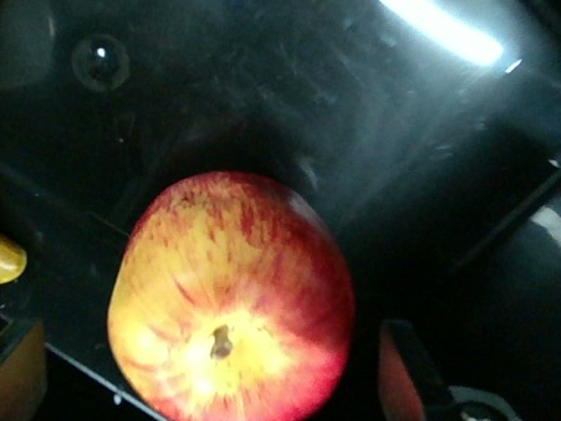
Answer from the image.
**Question:** Are my fingertips within 7cm of the apple? Answer yes or no.
**Answer:** Yes.

